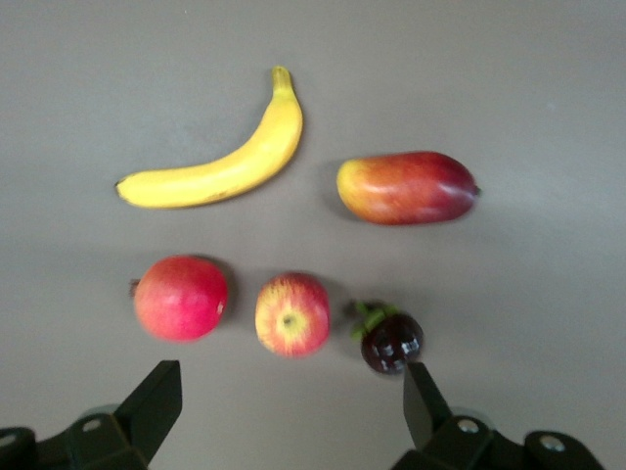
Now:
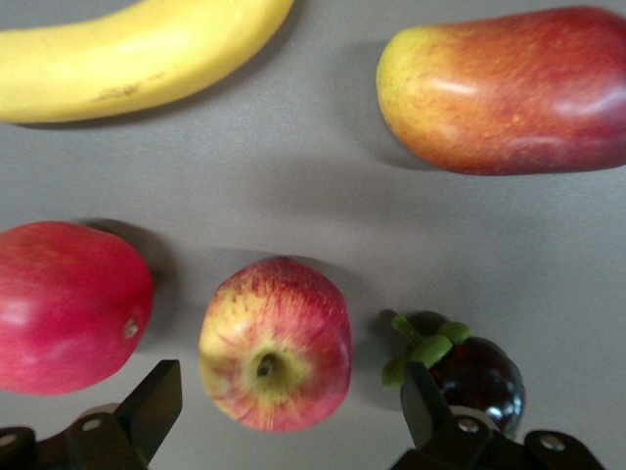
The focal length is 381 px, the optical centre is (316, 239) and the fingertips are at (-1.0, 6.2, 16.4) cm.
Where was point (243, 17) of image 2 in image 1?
[273, 158]
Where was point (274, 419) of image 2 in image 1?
[292, 346]
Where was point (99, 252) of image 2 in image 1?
[205, 269]
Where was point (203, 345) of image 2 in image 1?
[258, 309]
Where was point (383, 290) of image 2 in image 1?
[350, 288]
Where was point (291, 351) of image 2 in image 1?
[299, 312]
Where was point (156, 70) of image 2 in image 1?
[234, 184]
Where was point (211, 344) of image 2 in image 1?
[262, 308]
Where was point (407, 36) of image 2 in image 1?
[346, 165]
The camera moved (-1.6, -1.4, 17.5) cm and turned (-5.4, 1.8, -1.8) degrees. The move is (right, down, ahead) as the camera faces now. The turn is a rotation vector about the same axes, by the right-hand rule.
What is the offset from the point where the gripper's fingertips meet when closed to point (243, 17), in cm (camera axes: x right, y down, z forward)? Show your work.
In image 1: (273, 158)
Lens distortion: small
Corrected for the turn = (273, 158) rotated by (5.4, -1.8, 1.8) degrees = (263, 118)
Shift in y = 118 − 17 = 101 px
Pixels from centre = 118 − 239 = -121 px
Depth = (focal length × move down − pixels from centre × move ahead) ÷ shift = (381 × (-1.4) − (-121) × 17.5) ÷ 101 = (-533.4 − (-2117.5)) ÷ 101 = 1584.1 ÷ 101 = 15.7 cm
Right of the camera ≈ -3.1 cm
Down from the camera ≈ -9.3 cm
Offset = (right, down, depth) − fingertips = (-3.1, -9.3, 15.7) − (-1.0, 6.2, 16.4) = (-2.1, -15.5, -0.7) cm
Is that point where the fingertips would close? no
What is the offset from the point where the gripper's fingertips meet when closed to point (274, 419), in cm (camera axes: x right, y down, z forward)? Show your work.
In image 1: (292, 346)
Lens distortion: small
Corrected for the turn = (292, 346) rotated by (5.4, -1.8, 1.8) degrees = (278, 307)
Shift in y = 307 − 419 = -112 px
Pixels from centre = 307 − 239 = 68 px
Depth = (focal length × move down − pixels from centre × move ahead) ÷ shift = (381 × (-1.4) − 68 × 17.5) ÷ (-112) = (-533.4 − 1190) ÷ (-112) = -1723.4 ÷ (-112) = 15.4 cm
Right of the camera = (x − centre x) × depth ÷ focal length = (274 − 316) × 15.4 ÷ 381 = -1.7 cm
Down from the camera = (y − centre y) × depth ÷ focal length = (419 − 239) × 15.4 ÷ 381 = 7.3 cm
Offset = (right, down, depth) − fingertips = (-1.7, 7.3, 15.4) − (-1.0, 6.2, 16.4) = (-0.7, 1.1, -1.0) cm
Is that point where the fingertips would close? maybe
